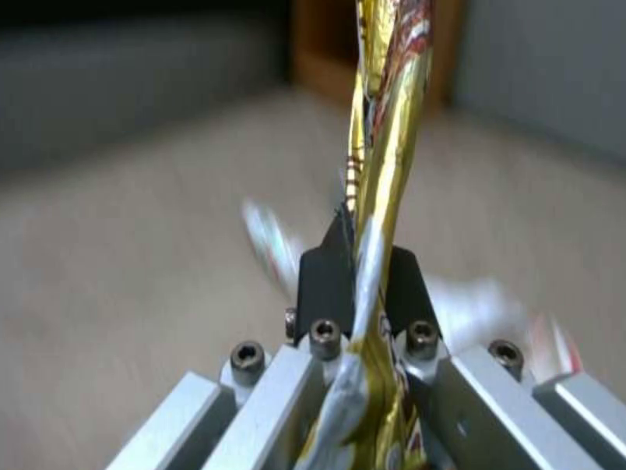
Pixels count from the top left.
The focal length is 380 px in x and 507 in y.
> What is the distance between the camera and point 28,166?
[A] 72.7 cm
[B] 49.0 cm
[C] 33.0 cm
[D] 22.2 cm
[A] 72.7 cm
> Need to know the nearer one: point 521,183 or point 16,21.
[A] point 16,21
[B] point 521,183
[A] point 16,21
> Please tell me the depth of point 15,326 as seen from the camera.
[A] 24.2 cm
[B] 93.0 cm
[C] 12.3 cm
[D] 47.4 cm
[D] 47.4 cm
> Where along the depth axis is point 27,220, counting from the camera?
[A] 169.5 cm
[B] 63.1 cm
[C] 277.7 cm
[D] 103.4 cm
[B] 63.1 cm
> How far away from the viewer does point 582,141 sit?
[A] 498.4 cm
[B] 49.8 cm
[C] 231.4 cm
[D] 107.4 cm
[D] 107.4 cm
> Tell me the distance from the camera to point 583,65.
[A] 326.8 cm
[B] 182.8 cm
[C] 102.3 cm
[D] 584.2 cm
[C] 102.3 cm
